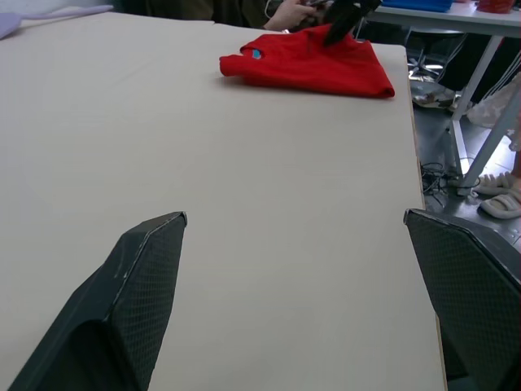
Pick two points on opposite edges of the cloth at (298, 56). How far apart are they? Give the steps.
Actual span ≈ 22.1 cm
Edge pixels: (240, 50), (380, 65)
Span in pixels = √((380 − 240)² + (65 − 50)²) = 141 px
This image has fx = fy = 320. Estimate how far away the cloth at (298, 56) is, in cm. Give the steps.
Distance = focal length × actual span ÷ span in pixels = 320 × 22.1 ÷ 141 = 50.2 cm
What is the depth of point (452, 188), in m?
1.322
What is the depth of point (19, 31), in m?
0.666
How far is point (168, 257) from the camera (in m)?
0.083
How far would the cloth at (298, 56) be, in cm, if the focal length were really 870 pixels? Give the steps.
Distance = focal length × actual span ÷ span in pixels = 870 × 22.1 ÷ 141 = 136.4 cm
